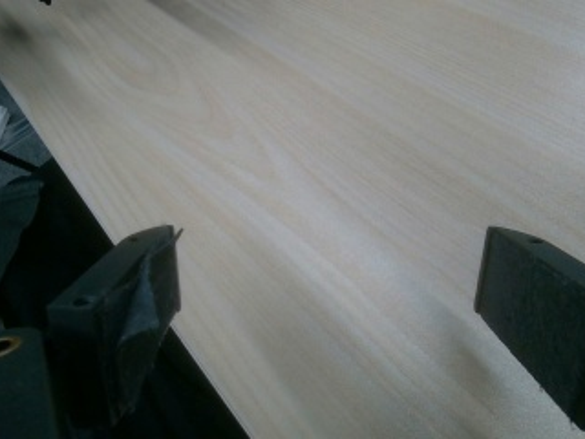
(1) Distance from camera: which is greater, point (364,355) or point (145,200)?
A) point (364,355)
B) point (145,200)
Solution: B
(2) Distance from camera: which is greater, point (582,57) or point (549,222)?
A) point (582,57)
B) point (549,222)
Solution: A
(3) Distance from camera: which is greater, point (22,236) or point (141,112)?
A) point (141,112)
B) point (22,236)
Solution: B
